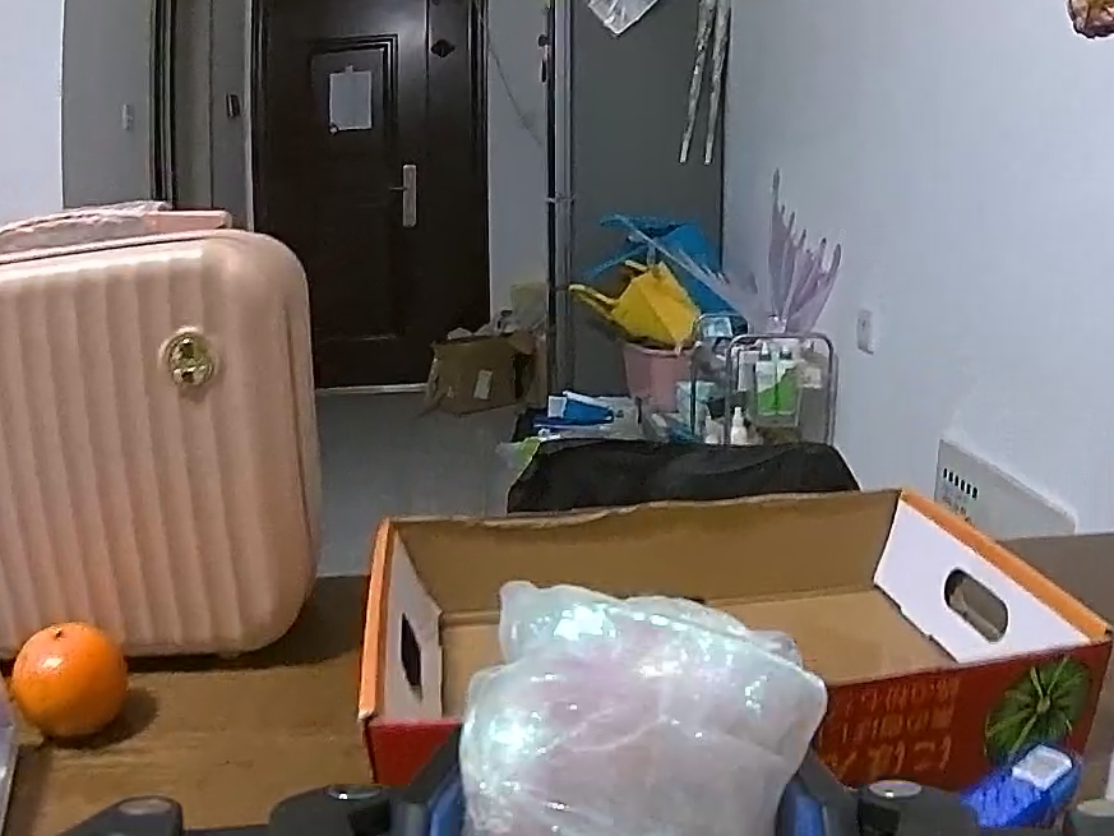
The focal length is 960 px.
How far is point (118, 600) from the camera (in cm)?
47.3
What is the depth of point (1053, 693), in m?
0.392
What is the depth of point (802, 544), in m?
0.594
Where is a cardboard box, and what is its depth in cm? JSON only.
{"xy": [955, 608], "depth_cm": 53.0}
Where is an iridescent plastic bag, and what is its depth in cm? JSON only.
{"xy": [636, 740], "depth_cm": 11.3}
